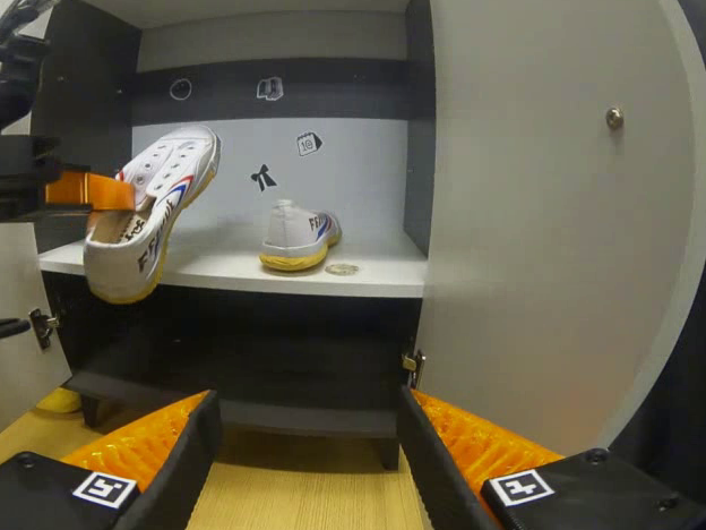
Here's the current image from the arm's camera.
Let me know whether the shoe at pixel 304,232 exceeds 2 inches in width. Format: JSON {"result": true}
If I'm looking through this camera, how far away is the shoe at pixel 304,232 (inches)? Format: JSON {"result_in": 14}
